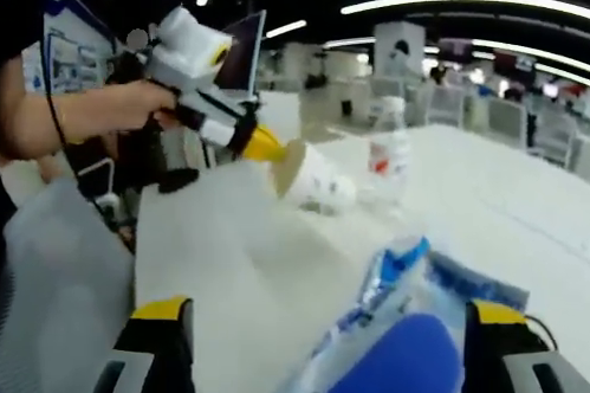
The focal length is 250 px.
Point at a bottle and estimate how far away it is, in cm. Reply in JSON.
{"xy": [390, 146], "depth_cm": 34.6}
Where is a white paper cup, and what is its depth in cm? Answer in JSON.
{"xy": [309, 182], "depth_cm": 24.2}
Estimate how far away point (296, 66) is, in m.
4.738
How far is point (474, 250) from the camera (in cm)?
30.2
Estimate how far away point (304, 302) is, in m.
0.241
